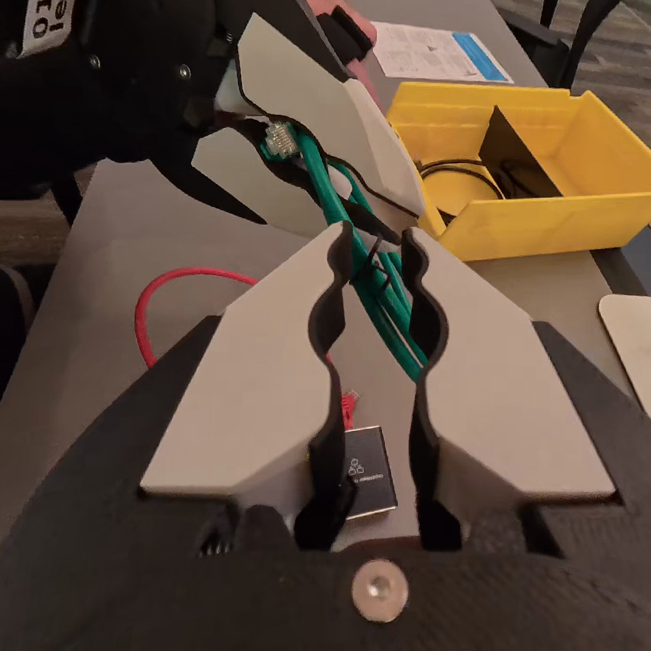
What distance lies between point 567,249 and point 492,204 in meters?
0.175

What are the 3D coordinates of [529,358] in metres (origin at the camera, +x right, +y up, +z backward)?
(0.038, -0.006, -0.082)

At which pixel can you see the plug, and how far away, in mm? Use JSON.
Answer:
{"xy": [280, 137], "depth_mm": 164}

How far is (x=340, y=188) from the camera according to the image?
0.692 ft

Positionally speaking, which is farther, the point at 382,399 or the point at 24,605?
the point at 382,399

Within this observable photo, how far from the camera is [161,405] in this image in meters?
0.081

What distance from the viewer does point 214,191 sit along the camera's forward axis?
0.195 metres

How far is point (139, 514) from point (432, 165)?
1.923 ft

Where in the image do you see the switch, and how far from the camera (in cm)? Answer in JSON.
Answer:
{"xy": [367, 475], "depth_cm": 33.7}

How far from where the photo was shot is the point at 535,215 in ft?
1.426

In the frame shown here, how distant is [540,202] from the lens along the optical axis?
413mm

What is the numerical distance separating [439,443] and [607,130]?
25.19 inches

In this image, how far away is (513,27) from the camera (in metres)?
1.146

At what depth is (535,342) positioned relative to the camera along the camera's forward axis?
86 mm

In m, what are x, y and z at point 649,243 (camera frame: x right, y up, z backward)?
(0.429, 0.109, -0.549)

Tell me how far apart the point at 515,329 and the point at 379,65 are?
2.876 ft

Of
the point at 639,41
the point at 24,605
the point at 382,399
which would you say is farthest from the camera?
the point at 639,41

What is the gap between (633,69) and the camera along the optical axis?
2557 millimetres

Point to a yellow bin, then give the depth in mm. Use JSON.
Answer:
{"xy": [542, 202], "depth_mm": 414}

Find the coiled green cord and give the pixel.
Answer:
(388, 297)
